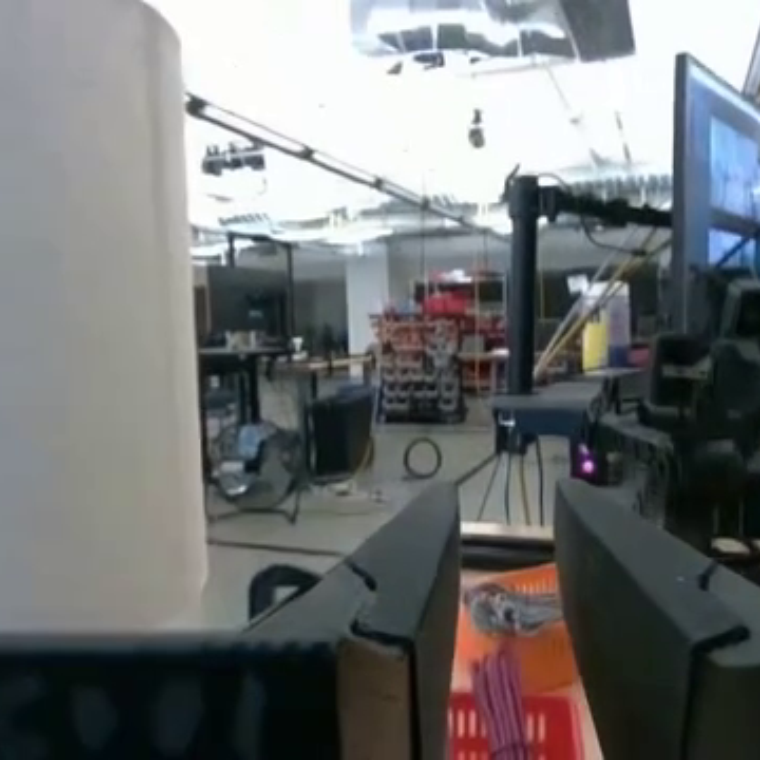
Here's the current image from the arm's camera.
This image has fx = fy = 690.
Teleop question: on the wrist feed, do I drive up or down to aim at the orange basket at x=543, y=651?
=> Down.
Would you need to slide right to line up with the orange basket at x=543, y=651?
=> Yes.
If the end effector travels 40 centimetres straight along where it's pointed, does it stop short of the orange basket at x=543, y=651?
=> No.
